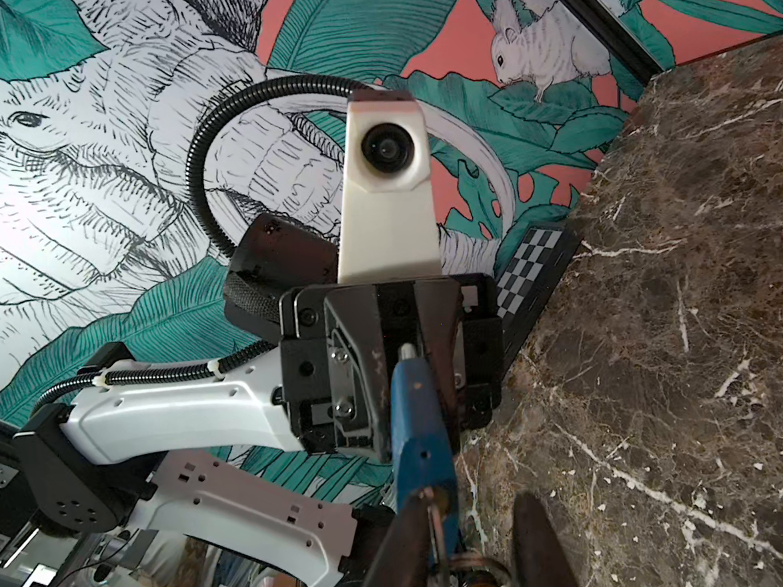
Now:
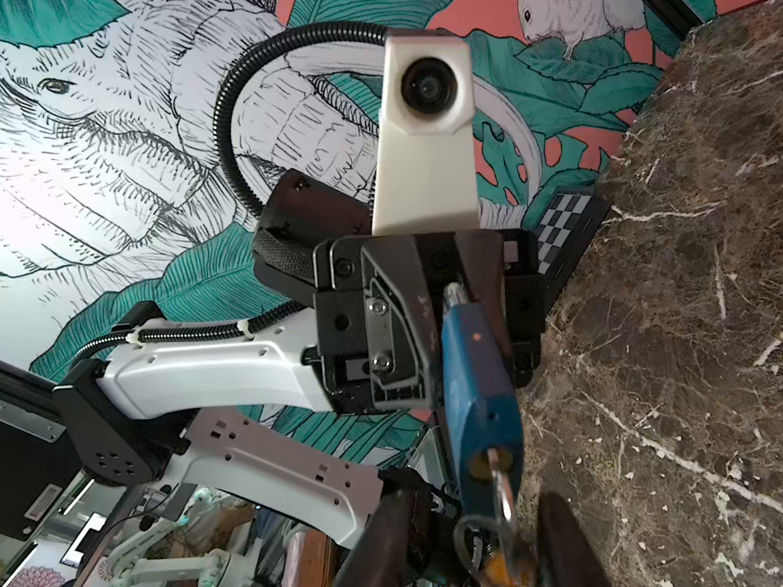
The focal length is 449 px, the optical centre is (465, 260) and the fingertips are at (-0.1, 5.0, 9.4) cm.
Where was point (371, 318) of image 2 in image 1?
[333, 366]
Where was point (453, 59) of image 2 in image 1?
[409, 123]
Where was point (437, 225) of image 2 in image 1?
[399, 274]
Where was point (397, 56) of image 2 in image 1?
[356, 122]
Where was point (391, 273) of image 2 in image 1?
[350, 325]
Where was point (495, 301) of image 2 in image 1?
[448, 349]
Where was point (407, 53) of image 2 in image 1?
[365, 119]
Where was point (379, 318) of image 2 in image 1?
[341, 366]
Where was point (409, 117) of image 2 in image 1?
[369, 175]
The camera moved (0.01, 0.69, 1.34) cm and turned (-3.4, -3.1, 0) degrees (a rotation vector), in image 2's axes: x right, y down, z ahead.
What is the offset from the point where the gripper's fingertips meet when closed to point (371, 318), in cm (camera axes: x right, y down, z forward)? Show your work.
In image 1: (333, 366)
Lens distortion: small, but non-square pixels can throw off triangulation
Depth by eye ~ 17.9 cm
Right of the camera = (x - centre x) * depth / focal length = (371 - 465) * 17.9 / 449 = -3.7 cm
Down from the camera = (y - centre y) * depth / focal length = (318 - 260) * 17.9 / 449 = 2.3 cm
From the fingertips = (right, down, depth) - fingertips = (-3.7, 2.3, 17.9) - (-0.1, 5.0, 9.4) = (-3.6, -2.7, 8.5) cm
Between the fingers? no
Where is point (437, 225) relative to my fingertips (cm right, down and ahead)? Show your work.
In image 1: (399, 274)
Lens distortion: small, but non-square pixels can throw off triangulation
Depth by eye ~ 20.1 cm
Right of the camera = (x - centre x) * depth / focal length = (437 - 465) * 20.1 / 449 = -1.3 cm
Down from the camera = (y - centre y) * depth / focal length = (225 - 260) * 20.1 / 449 = -1.6 cm
From the fingertips = (right, down, depth) - fingertips = (-1.3, -1.6, 20.1) - (-0.1, 5.0, 9.4) = (-1.2, -6.6, 10.7) cm
Between the fingers? no
